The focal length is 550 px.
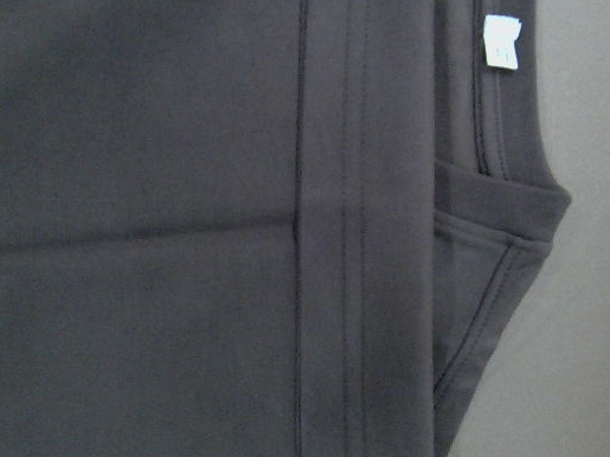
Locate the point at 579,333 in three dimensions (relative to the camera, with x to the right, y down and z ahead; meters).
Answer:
(0.098, 0.038, 0.194)

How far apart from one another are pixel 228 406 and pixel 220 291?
1.46 inches

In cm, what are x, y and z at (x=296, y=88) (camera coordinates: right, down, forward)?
(-0.3, -4.7, 18.4)

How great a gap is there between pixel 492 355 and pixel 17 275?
15.8 centimetres

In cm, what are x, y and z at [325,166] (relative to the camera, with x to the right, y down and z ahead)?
(0.7, -2.1, 18.3)

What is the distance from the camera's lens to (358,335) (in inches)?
7.12

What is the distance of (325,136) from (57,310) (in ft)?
0.33

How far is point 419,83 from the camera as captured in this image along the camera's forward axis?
0.612ft

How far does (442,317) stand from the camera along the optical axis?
186 mm

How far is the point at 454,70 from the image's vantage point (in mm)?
191

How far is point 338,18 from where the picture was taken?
7.33 inches

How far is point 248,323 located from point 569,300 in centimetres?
11.4

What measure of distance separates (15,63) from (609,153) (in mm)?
206

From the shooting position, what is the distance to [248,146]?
181 mm

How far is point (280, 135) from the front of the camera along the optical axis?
0.599 ft

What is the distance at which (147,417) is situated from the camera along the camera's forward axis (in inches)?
6.85

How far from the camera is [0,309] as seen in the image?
0.17 metres

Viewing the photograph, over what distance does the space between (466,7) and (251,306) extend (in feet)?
0.42
